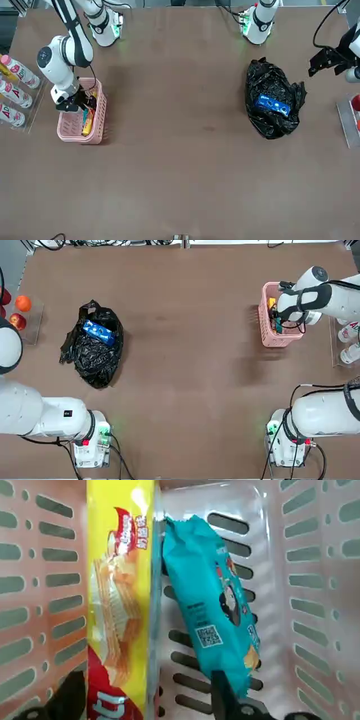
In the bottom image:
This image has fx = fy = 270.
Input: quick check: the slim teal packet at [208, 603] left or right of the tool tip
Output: From what I can see, right.
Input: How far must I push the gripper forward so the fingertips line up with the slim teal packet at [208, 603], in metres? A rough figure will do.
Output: The slim teal packet at [208, 603]: 0.02 m.
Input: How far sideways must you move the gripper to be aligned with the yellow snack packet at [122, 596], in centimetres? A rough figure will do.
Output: Probably 1 cm left.
